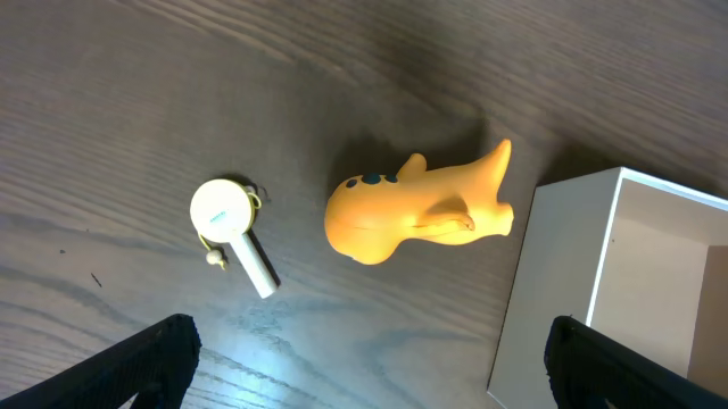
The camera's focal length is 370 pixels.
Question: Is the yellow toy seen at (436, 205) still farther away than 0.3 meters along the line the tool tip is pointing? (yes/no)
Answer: no

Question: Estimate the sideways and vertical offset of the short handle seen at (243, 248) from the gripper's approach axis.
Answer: left: 0.097 meters; down: 0.088 meters

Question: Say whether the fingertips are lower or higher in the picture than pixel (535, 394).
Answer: higher

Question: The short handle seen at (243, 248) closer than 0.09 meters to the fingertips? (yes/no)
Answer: no

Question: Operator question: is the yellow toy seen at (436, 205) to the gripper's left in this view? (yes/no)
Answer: no

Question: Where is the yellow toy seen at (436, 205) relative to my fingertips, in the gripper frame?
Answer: right: 0.049 meters; down: 0.041 meters; forward: 0.161 meters

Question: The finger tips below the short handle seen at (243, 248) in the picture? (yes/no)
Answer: yes

